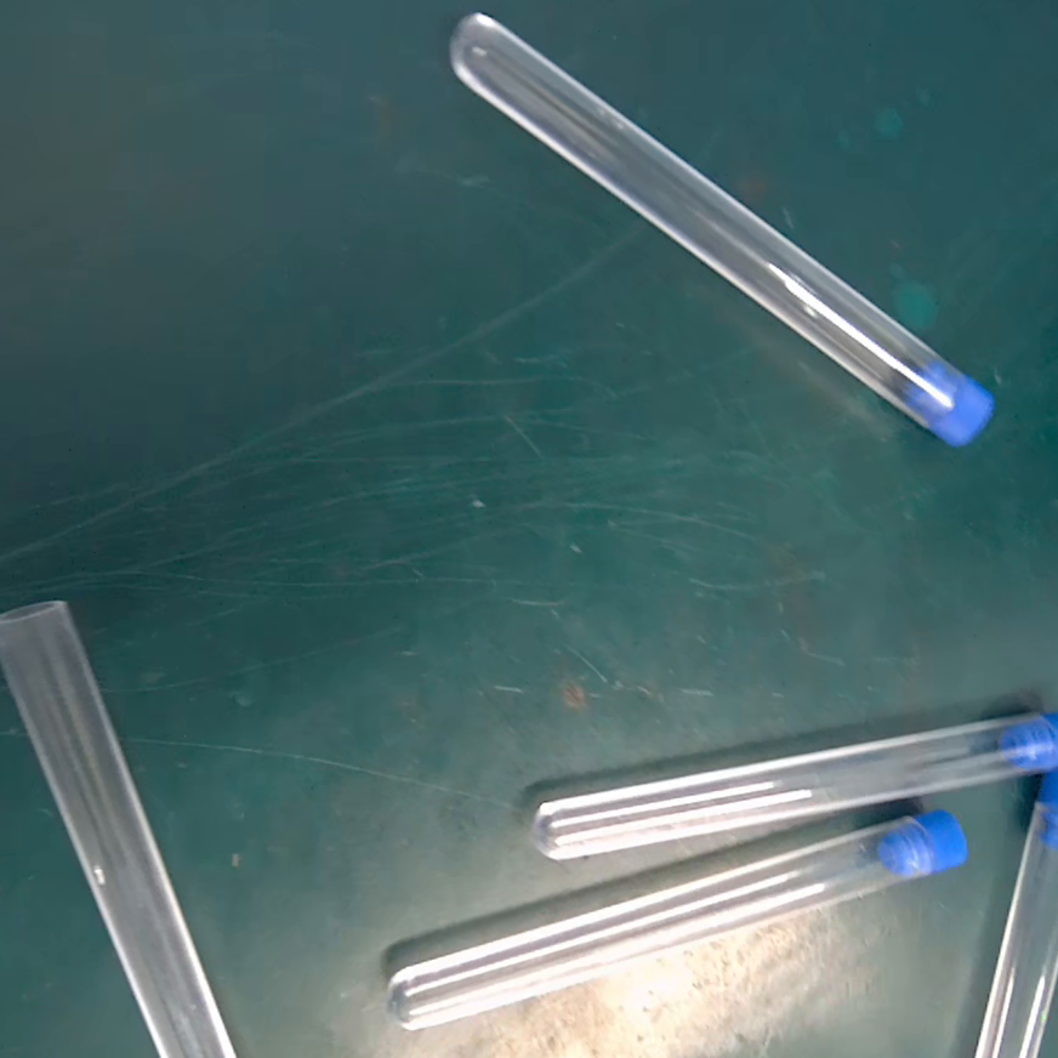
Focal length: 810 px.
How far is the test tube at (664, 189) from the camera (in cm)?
20.0
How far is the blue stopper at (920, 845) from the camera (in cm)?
23.5
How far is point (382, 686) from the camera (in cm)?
20.1
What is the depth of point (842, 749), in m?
0.229
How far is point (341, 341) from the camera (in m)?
0.194
